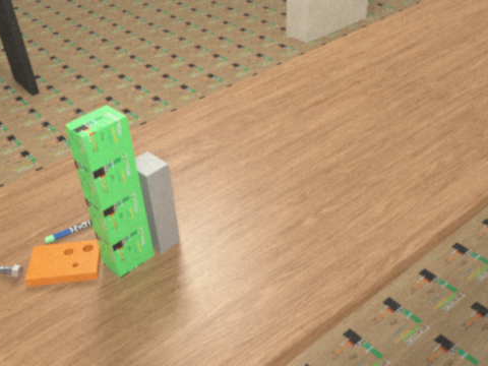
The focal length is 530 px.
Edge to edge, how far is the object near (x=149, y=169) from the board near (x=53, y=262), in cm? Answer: 5.6
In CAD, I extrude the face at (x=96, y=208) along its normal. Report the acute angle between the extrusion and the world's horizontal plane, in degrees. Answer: 0
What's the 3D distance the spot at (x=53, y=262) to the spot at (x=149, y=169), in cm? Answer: 19.1
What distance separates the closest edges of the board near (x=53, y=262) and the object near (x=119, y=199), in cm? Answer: 0.5
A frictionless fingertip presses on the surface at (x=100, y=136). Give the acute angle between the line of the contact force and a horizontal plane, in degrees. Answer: 1
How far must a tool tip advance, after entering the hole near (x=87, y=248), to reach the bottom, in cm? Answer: 1.1
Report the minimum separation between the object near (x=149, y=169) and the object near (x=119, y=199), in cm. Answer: 0.7
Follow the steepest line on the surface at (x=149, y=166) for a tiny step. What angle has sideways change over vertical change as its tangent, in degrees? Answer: 90
